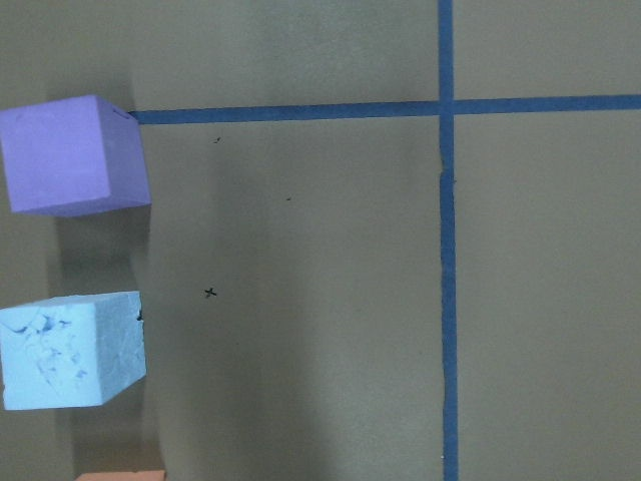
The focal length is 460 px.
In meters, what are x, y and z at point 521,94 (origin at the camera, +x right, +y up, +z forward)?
(0.137, 0.099, 0.318)

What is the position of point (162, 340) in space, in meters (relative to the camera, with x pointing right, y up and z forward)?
(-0.111, -0.071, 0.324)

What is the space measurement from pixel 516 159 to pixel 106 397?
302mm

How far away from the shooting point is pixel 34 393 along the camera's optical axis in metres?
0.267

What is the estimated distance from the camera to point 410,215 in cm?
32.0

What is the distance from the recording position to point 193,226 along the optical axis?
1.061ft

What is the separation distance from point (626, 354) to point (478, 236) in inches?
5.12

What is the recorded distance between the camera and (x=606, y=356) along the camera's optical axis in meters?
0.318

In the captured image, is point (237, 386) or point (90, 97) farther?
point (237, 386)

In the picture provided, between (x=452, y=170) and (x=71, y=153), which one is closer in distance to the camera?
(x=71, y=153)

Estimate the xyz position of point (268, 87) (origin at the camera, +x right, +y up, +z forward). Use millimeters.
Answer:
(-37, 105, 322)

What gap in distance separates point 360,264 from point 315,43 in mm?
156

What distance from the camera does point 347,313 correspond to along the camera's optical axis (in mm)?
321

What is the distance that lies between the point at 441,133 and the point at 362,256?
100 mm

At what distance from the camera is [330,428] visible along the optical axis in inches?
12.66

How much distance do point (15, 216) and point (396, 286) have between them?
27.2 cm

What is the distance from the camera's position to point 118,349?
0.291 m

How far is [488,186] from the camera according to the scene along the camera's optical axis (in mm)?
319

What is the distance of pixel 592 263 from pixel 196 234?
10.78 inches

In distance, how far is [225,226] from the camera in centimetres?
32.3
